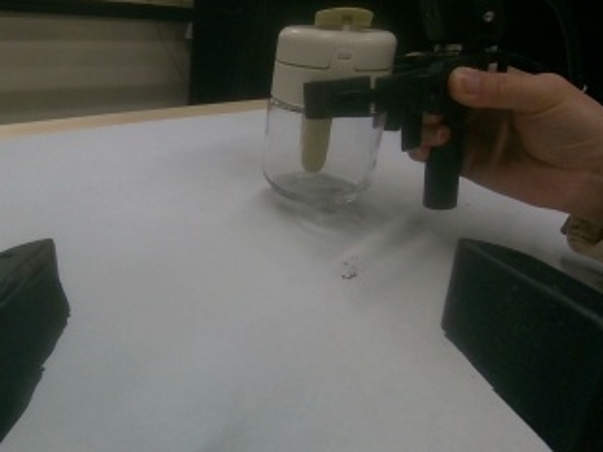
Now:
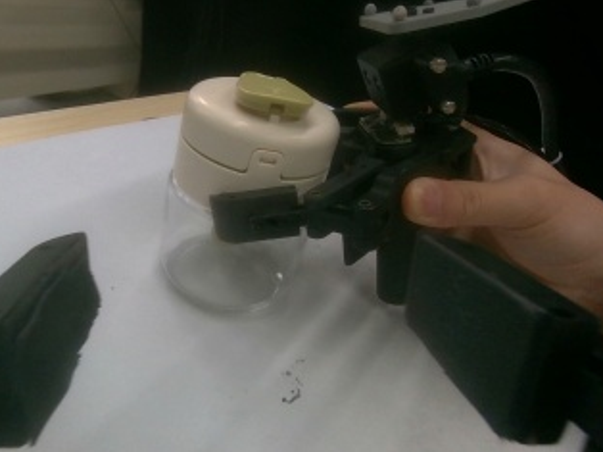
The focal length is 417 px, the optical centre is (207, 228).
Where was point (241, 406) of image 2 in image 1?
[311, 277]
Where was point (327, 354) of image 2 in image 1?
[379, 255]
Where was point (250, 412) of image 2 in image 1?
[319, 281]
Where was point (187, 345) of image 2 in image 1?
[265, 242]
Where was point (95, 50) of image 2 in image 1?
[148, 87]
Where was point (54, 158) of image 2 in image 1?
[143, 134]
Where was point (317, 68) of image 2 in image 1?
hidden
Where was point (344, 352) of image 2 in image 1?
[393, 255]
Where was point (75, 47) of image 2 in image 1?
[131, 84]
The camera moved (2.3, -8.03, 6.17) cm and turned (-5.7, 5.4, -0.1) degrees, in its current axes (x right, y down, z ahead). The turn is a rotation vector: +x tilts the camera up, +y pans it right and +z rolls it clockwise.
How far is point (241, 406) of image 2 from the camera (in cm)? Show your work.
Same point in image 1: (311, 277)
Lens distortion: small
Corrected for the turn = (311, 277) rotated by (5.7, -5.4, 0.1) degrees = (269, 235)
Disparity in y = 235 - 406 = -171 px
Pixels from centre = 235 - 228 = 7 px
Depth = (focal length × move down - pixels from centre × move ahead) / disparity = (417 × (-8.03) - 7 × 6.17) / (-171) = (-3348.51 - 43.19) / (-171) = -3391.7 / (-171) = 19.8 cm
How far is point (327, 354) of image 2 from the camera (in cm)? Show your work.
Same point in image 1: (379, 255)
Lens distortion: small
Corrected for the turn = (379, 255) rotated by (5.7, -5.4, 0.1) degrees = (334, 213)
Disparity in y = 213 - 354 = -141 px
Pixels from centre = 213 - 228 = -15 px
Depth = (focal length × move down - pixels from centre × move ahead) / disparity = (417 × (-8.03) - (-15) × 6.17) / (-141) = (-3348.51 - (-92.55)) / (-141) = -3255.96 / (-141) = 23.1 cm
